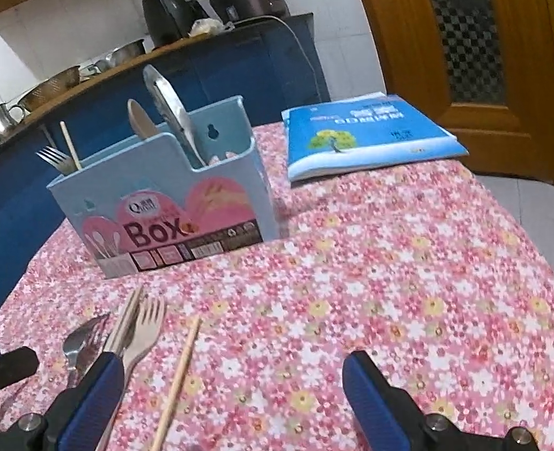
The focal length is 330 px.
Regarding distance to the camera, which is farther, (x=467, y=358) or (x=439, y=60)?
(x=439, y=60)

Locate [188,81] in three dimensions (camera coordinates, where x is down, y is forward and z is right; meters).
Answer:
(-0.429, 0.877, -0.243)

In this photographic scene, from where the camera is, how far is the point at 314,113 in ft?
1.659

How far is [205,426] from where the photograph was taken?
5.75 inches

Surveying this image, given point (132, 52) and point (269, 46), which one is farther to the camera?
point (269, 46)

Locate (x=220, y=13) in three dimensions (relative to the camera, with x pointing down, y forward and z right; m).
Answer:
(-0.949, 1.225, -0.208)

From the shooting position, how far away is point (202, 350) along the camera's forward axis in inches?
7.48

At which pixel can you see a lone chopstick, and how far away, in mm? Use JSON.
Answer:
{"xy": [161, 431], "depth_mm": 143}

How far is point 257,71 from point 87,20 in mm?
752

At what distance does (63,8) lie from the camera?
0.898m

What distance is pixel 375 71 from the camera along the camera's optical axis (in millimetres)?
1353

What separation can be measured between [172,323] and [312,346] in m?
0.104

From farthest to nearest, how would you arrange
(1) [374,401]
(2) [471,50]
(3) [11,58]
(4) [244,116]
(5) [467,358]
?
(2) [471,50]
(3) [11,58]
(4) [244,116]
(5) [467,358]
(1) [374,401]

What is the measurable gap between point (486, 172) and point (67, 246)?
151.3 cm

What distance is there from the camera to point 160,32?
107.7cm

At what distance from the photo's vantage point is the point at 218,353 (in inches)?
7.29

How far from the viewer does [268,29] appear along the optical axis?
112.0 centimetres
